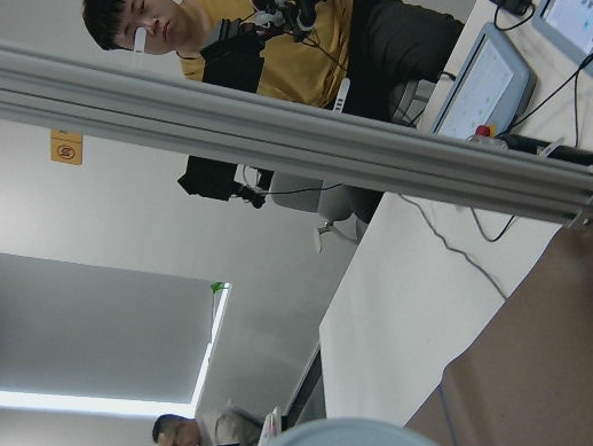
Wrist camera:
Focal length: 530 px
- Give the depth of the spot at pixel [234, 131] relative to the camera. [inches] Round it. Spell it out.
- nineteen inches
- Tell me the depth offset from the spot at pixel [491, 141] to the spot at pixel [363, 6]. [inches] Round it. Spell it out.
- thirty-five inches
- which is nearer, the spot at pixel [447, 178] or the spot at pixel [500, 272]
- the spot at pixel [447, 178]
- what is distance of the spot at pixel [427, 282] to the camera
[inches] Round it. Spell it out.
- forty-five inches
- What's the z-distance of the spot at pixel [592, 175] from the camera in inches? Round it. Spell it out.
- twenty-two inches
